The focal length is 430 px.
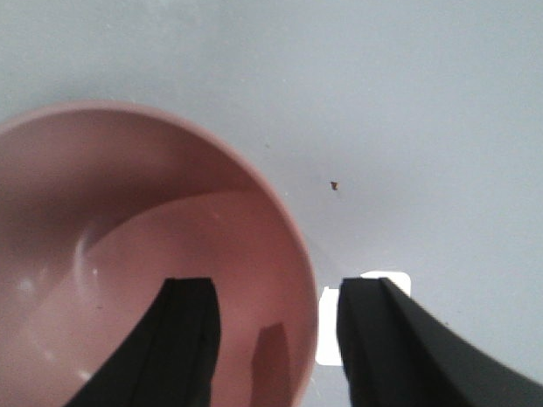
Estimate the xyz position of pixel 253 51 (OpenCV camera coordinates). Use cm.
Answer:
(-0.8, -6.8, 19.3)

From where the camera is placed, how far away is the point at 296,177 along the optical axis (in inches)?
7.73

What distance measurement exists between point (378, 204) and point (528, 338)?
91 mm

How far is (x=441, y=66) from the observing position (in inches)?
7.54

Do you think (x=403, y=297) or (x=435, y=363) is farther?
(x=403, y=297)

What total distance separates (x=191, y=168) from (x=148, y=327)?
9.1 cm

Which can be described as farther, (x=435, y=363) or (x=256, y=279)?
(x=256, y=279)

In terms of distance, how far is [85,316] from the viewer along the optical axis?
0.630ft

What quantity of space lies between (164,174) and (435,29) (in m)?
0.133

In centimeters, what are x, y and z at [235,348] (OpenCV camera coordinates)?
(-1.6, 6.3, 18.8)

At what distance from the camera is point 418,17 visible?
19.0cm

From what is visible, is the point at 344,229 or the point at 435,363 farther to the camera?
the point at 344,229

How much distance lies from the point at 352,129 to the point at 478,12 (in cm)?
7.4

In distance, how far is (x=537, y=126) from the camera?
19.3 cm

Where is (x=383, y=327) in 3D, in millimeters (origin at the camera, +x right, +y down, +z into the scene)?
(24, 26, 93)

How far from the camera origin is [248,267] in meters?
0.181

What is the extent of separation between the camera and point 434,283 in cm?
19.9

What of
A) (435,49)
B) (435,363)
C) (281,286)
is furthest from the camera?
(435,49)

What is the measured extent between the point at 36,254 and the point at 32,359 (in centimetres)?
4.6

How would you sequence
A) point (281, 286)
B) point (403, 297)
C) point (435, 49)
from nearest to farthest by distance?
point (403, 297) → point (281, 286) → point (435, 49)

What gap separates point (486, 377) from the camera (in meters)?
0.071

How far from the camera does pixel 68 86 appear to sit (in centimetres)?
19.6
